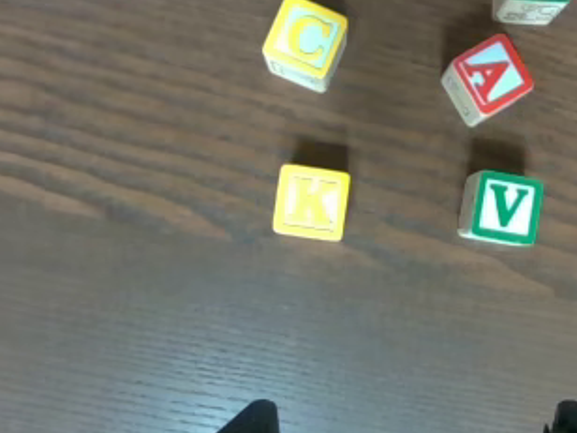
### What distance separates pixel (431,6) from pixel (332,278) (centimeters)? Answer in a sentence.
The distance separating pixel (431,6) and pixel (332,278) is roughly 14.3cm.

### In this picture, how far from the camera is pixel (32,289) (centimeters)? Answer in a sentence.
The camera sees pixel (32,289) at a depth of 30.5cm.

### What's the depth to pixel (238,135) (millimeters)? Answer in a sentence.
Seen from the camera, pixel (238,135) lies at a depth of 301mm.

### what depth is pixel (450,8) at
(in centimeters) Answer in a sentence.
Relative to the camera, pixel (450,8) sits at a depth of 29.6cm.

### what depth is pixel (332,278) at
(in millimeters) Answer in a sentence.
The z-distance from the camera to pixel (332,278) is 295mm.

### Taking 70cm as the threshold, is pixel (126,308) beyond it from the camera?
Nope

